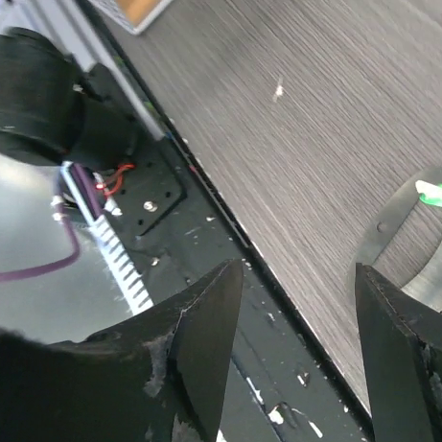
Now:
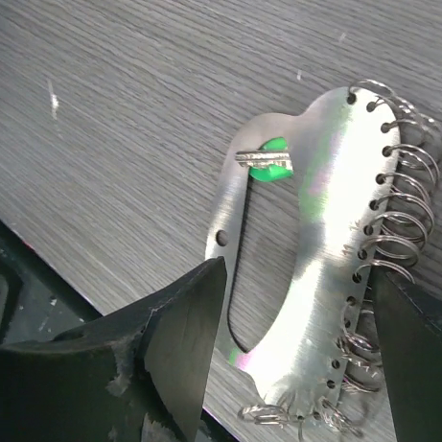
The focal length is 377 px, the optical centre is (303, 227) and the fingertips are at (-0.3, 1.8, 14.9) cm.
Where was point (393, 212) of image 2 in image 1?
out of view
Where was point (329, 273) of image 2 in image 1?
out of view
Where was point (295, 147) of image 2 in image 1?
out of view
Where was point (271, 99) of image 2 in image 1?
out of view
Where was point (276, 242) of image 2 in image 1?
[415, 241]
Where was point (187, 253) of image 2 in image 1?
[344, 225]
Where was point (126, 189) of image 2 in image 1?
[313, 168]
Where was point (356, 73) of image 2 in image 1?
out of view
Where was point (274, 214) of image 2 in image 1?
[421, 225]
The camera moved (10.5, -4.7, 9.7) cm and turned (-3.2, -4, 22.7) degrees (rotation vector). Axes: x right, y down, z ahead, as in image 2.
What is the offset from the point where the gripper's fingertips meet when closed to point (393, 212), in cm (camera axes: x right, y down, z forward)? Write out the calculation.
In image 1: out of view, so can't triangulate
Depth by eye ~ 14.2 cm
Right of the camera = (x - centre x) * depth / focal length = (393 - 303) * 14.2 / 377 = 3.4 cm
Down from the camera = (y - centre y) * depth / focal length = (212 - 227) * 14.2 / 377 = -0.6 cm
From the fingertips = (right, down, depth) - fingertips = (3.4, -0.6, 14.2) - (-0.3, 1.8, 14.9) = (3.7, -2.4, -0.7) cm
Would the fingertips close on that exact spot? no
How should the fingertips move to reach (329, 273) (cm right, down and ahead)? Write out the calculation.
In image 1: out of view, so can't triangulate
Depth by eye ~ 15.5 cm
Right of the camera = (x - centre x) * depth / focal length = (329 - 303) * 15.5 / 377 = 1.1 cm
Down from the camera = (y - centre y) * depth / focal length = (273 - 227) * 15.5 / 377 = 1.9 cm
From the fingertips = (right, down, depth) - fingertips = (1.1, 1.9, 15.5) - (-0.3, 1.8, 14.9) = (1.4, 0.1, 0.6) cm
Would the fingertips close on that exact spot? yes
